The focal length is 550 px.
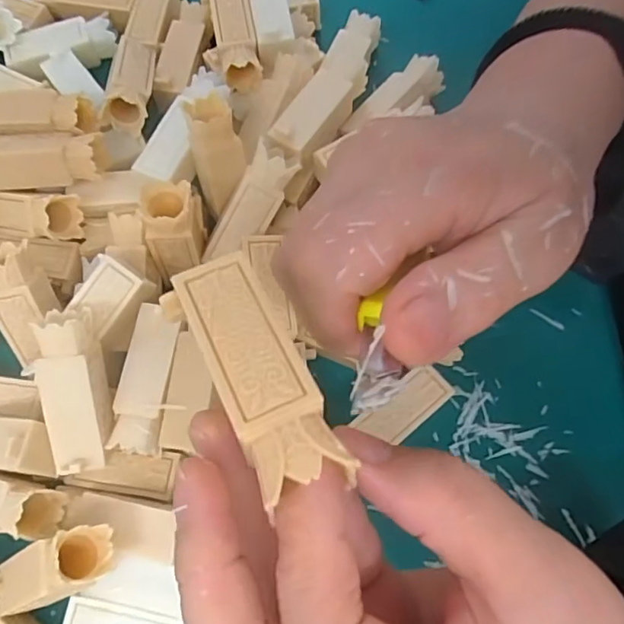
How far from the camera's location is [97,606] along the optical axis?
0.694ft

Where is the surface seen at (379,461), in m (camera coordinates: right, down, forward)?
(0.015, 0.033, 0.121)

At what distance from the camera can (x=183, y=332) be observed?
0.23 m

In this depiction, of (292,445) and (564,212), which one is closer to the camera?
(292,445)

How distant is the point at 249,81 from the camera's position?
11.31 inches

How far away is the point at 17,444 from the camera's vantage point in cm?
21.1

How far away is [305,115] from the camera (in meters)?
0.26

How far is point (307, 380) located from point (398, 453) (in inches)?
1.08

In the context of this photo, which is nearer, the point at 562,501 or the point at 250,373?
the point at 250,373

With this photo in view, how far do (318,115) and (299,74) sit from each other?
3.1 centimetres

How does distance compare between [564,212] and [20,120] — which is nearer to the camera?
[564,212]

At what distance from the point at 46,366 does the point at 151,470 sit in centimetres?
6.1

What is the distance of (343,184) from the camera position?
0.15 meters

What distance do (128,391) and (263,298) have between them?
0.375 feet

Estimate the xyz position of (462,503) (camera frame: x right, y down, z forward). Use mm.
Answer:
(32, 41, 117)

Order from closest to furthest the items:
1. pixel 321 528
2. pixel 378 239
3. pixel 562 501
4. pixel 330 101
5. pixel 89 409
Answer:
pixel 321 528, pixel 378 239, pixel 89 409, pixel 562 501, pixel 330 101

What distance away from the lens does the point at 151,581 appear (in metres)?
0.21

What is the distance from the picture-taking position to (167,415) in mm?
216

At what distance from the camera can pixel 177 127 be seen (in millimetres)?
255

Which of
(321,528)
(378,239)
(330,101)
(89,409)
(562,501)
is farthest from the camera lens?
(330,101)

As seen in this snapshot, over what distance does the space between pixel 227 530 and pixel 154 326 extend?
5.25 inches

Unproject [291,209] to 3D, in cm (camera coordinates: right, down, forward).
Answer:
(-1.0, -5.0, 26.6)

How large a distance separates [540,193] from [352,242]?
5.1 centimetres
